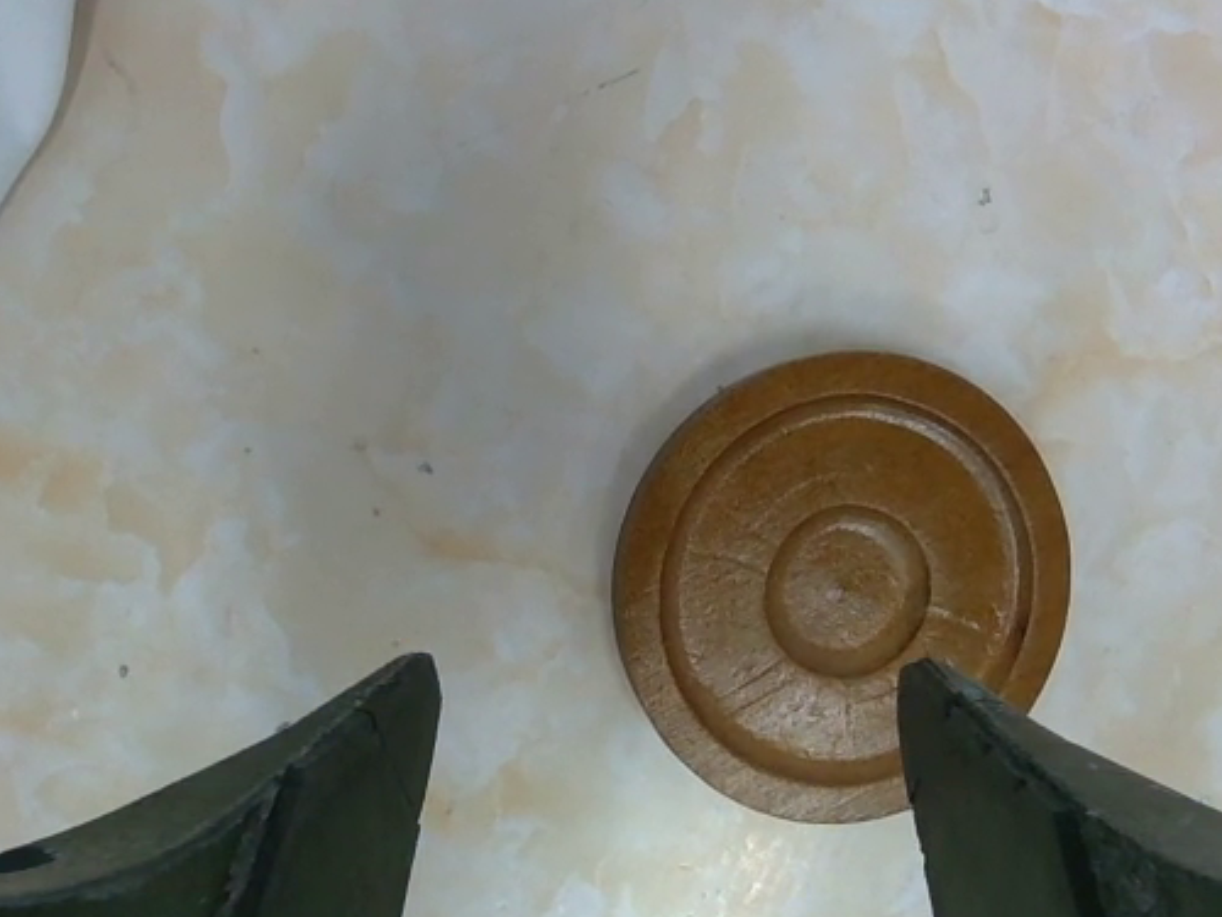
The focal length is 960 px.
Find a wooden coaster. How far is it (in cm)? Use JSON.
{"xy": [849, 522], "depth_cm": 22.1}
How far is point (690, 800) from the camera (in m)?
0.230
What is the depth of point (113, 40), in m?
0.186
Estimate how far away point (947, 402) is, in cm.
21.7
